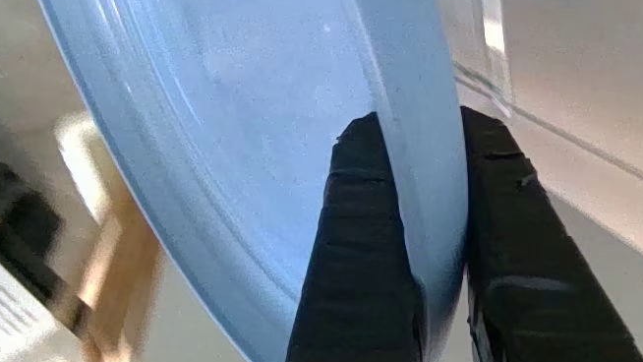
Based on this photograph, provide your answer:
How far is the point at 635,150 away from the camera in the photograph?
45.3 centimetres

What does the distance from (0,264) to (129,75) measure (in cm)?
50.2

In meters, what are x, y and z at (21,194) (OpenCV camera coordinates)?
(-0.326, 0.014, 0.729)

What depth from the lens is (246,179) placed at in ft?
0.73

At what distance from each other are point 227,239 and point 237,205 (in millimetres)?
13

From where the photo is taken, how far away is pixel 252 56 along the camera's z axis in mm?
200

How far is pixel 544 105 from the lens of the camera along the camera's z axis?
55.6cm

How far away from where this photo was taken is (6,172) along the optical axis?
721 millimetres

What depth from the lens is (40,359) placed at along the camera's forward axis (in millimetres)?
711

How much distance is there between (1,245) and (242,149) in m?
0.54

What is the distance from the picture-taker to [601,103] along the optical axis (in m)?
0.47

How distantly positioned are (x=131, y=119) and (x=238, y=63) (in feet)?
0.20

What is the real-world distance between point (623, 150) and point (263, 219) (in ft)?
1.15

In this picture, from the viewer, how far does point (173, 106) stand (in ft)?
0.78

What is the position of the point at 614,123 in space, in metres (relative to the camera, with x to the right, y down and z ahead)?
(0.220, -0.043, 0.465)

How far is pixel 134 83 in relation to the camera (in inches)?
9.55

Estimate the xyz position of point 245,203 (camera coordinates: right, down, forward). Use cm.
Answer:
(-2.6, 0.7, 22.4)

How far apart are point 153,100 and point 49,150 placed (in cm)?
70.3
